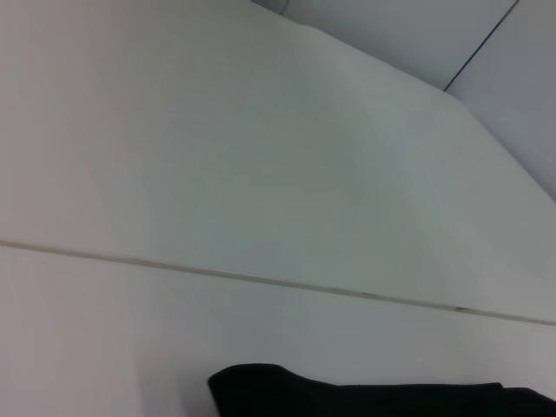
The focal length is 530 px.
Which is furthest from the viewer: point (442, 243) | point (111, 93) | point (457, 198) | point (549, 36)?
point (549, 36)

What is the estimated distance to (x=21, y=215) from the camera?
0.898 feet

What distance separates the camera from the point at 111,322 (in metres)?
0.256

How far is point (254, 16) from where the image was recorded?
0.746 metres

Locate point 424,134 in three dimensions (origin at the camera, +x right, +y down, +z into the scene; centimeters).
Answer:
(21.6, -11.0, 75.6)

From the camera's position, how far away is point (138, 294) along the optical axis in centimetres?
27.7

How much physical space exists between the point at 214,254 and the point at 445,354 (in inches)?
7.31

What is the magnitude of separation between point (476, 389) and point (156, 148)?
276 mm

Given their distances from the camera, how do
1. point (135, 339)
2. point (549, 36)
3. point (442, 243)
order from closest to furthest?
point (135, 339) < point (442, 243) < point (549, 36)

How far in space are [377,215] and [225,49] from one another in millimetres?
257

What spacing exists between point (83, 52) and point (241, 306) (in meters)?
0.253

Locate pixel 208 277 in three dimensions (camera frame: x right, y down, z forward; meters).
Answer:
(-0.038, 0.039, 0.313)

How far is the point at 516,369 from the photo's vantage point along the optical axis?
420mm

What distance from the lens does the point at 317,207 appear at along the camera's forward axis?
441mm

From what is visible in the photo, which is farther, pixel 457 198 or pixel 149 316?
pixel 457 198

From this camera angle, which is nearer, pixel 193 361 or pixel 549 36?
pixel 193 361

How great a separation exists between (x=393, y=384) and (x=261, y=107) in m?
0.300

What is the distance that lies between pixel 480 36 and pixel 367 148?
56.5 centimetres

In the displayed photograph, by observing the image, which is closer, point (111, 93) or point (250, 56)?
point (111, 93)

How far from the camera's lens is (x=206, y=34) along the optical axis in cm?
59.3

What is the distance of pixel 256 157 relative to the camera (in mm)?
447

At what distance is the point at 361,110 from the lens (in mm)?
687

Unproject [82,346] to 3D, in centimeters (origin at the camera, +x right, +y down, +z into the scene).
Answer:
(-8.5, 6.1, 23.9)
